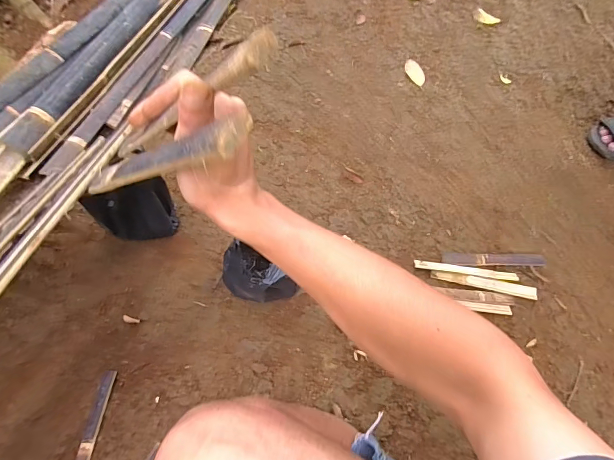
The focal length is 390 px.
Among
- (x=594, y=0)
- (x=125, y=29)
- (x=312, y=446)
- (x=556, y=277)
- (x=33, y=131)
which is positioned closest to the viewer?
(x=312, y=446)

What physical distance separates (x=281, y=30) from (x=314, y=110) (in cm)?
35.4

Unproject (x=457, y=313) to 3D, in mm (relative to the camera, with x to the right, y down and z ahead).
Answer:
(112, 62, 290)

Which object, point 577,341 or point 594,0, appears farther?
point 594,0

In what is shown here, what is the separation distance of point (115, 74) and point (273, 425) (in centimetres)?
103.8

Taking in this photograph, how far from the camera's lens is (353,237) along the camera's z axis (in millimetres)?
864

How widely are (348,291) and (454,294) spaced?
0.559m

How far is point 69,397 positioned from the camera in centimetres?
69.4

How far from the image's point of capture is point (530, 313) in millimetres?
774

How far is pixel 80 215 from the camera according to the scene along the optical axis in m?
0.911

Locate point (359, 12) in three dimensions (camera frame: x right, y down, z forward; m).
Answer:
(0.175, -0.722, 1.293)

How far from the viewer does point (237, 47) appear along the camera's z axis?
1.183 meters

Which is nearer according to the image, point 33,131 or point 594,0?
point 33,131

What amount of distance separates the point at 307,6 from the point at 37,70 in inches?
32.62

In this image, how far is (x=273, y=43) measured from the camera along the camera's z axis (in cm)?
117.7

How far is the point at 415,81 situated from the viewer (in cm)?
111.4

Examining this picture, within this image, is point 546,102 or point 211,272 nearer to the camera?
point 211,272

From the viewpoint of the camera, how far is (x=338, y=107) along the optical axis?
106.6cm

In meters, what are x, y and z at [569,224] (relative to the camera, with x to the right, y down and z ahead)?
(0.588, -0.013, 0.873)

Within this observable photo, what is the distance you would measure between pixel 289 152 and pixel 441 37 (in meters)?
0.666

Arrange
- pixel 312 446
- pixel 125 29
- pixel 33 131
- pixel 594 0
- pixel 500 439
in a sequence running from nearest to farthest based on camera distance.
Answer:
pixel 500 439
pixel 312 446
pixel 33 131
pixel 125 29
pixel 594 0

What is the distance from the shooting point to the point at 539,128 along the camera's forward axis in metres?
1.036

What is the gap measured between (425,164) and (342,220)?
270 mm
